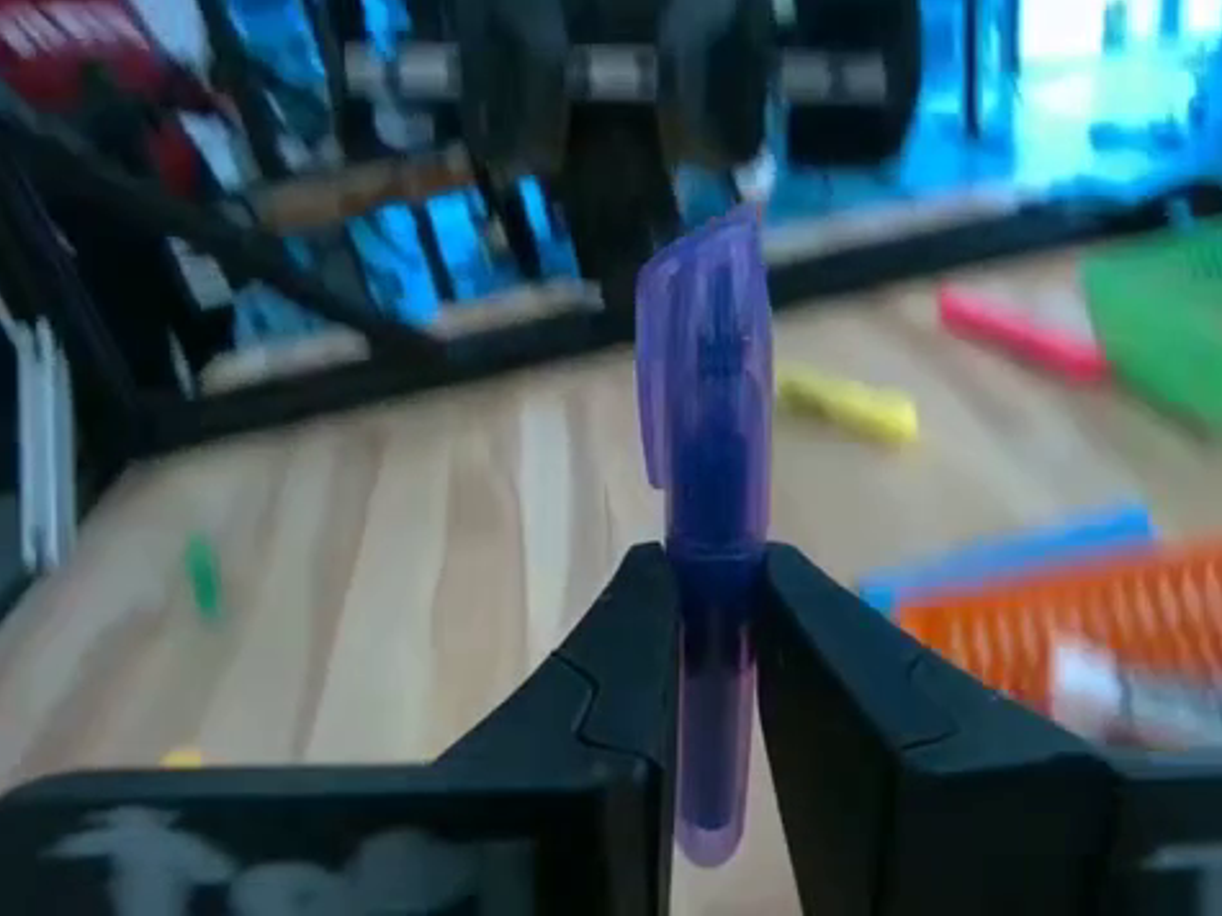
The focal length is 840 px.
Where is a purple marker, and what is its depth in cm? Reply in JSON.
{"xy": [701, 284], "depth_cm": 9.0}
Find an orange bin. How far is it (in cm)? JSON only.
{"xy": [1205, 611], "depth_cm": 24.7}
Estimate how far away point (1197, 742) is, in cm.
21.9
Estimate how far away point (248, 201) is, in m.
1.508
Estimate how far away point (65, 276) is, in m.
0.519
